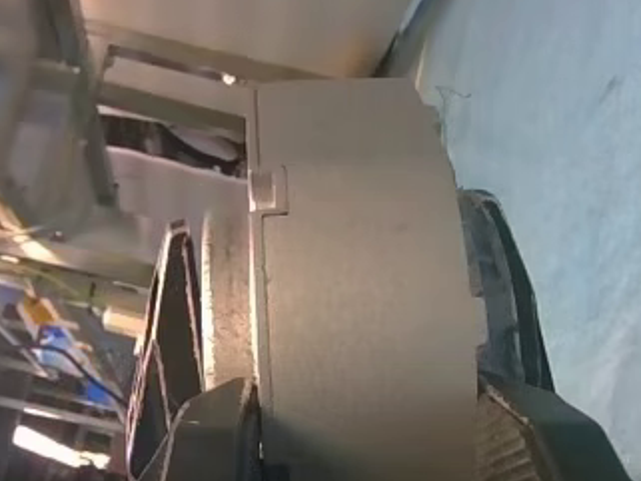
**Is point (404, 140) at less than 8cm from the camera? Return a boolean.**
False

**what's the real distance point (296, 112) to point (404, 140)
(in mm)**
16

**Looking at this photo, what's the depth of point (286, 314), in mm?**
90

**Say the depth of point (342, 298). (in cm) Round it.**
9

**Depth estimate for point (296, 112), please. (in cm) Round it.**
11

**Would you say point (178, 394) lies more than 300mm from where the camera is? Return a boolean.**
False

